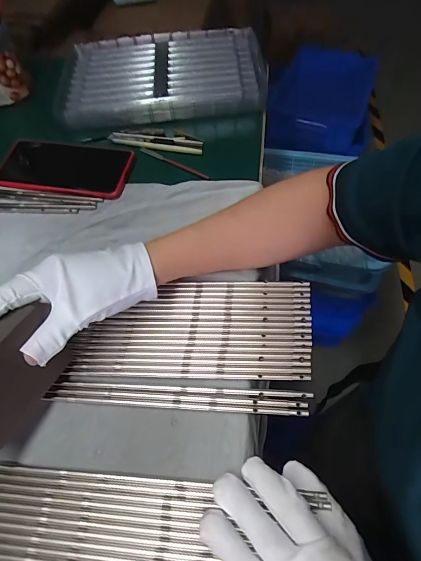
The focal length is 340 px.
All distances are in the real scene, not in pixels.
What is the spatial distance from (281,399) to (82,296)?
178 millimetres

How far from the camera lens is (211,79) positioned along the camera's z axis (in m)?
0.460

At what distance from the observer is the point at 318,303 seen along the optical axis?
850 mm

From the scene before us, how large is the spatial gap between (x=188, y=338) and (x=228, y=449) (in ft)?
0.320

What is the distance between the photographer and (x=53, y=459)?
273 millimetres

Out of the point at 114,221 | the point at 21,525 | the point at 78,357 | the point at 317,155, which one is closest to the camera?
the point at 21,525

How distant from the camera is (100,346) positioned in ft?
1.033

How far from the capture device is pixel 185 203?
15.15 inches

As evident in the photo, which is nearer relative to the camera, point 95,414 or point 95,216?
point 95,414

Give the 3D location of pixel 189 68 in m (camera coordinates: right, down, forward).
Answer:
(-0.029, -0.296, 0.477)

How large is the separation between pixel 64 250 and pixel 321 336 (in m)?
0.777

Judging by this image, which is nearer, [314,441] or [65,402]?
[65,402]

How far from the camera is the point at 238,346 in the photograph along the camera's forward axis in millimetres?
306

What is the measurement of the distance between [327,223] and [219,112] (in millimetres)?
230

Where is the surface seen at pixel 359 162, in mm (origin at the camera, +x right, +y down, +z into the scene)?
(132, -104, 303)

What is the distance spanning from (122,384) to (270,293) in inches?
6.21

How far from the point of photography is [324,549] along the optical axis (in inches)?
8.17

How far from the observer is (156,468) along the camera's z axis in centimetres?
26.8

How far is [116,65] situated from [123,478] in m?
0.507

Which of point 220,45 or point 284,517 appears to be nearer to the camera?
point 284,517

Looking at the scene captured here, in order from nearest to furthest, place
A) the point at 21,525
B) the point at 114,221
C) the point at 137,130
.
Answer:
the point at 21,525, the point at 114,221, the point at 137,130

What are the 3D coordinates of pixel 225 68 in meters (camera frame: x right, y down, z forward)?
(0.021, -0.292, 0.471)

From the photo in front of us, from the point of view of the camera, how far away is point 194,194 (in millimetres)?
387
